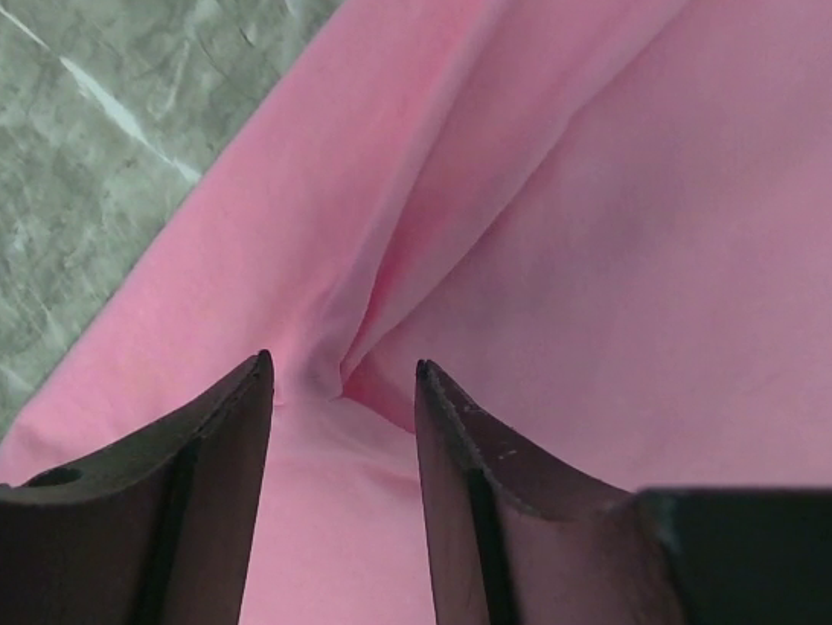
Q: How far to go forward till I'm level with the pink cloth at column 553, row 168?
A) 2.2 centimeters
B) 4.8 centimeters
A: B) 4.8 centimeters
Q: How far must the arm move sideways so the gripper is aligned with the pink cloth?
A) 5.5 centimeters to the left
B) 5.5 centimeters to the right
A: B) 5.5 centimeters to the right
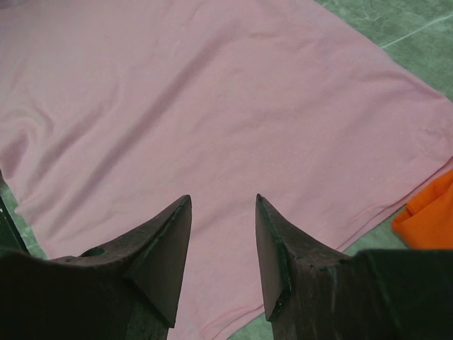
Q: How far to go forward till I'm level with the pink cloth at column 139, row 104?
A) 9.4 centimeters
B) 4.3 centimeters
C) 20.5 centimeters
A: C) 20.5 centimeters
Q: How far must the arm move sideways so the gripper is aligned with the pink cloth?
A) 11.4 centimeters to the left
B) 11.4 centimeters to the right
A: A) 11.4 centimeters to the left
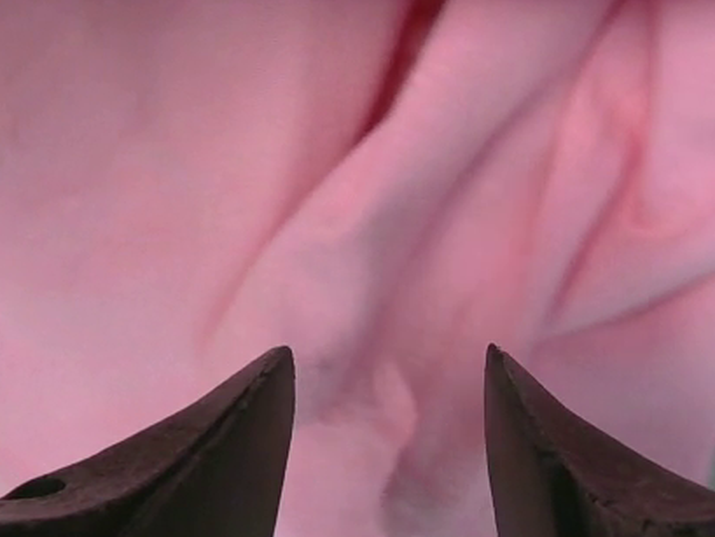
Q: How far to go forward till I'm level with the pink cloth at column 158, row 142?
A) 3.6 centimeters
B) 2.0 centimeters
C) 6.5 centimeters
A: C) 6.5 centimeters
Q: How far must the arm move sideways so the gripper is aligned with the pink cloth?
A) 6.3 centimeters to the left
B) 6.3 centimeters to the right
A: A) 6.3 centimeters to the left
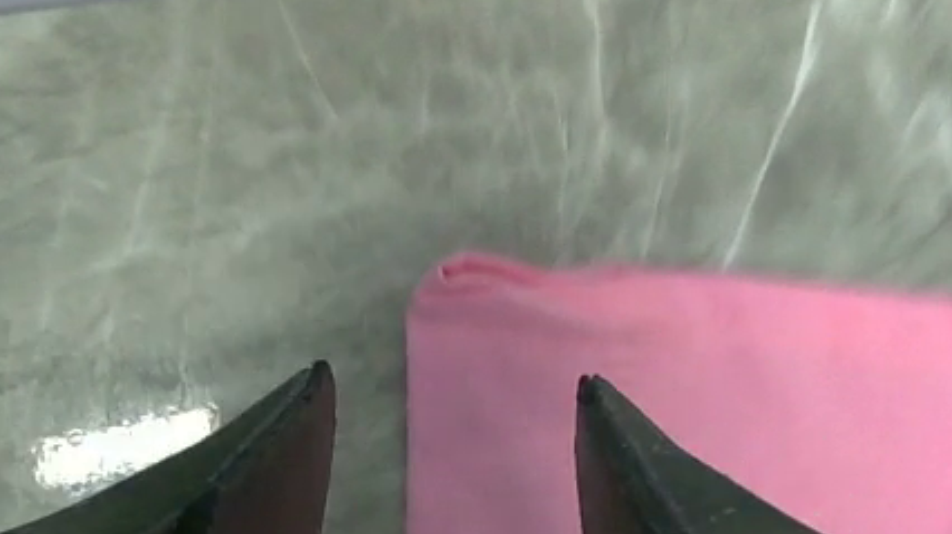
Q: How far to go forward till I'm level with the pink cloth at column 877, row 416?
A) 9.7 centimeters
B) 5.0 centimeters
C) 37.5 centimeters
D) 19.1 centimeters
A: B) 5.0 centimeters
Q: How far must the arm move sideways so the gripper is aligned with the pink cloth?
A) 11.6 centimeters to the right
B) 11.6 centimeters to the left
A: A) 11.6 centimeters to the right
